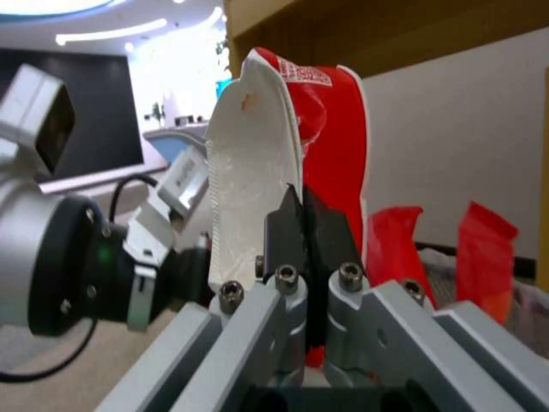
Checking: how far is the spot at pixel (493, 125) from the spot at pixel (400, 90)? (Unit: inches) Answer: 13.5 inches
Checking: how far is the spot at pixel (380, 113) from the spot at pixel (28, 214)? (Unit: inches) Answer: 50.6 inches
Checking: how far is the spot at pixel (359, 30) from the spot at pixel (408, 60)? (Unit: inches) Answer: 7.0 inches
distance from camera to the spot at pixel (380, 113)? (Unit: inches) Answer: 48.8 inches
Along the camera's viewing axis, how much farther is the spot at pixel (400, 90) than the spot at pixel (28, 214)? (Unit: inches) Answer: 40.1 inches
Could you estimate how far the spot at pixel (493, 125) is from the camera? (Unit: inches) Answer: 38.6 inches
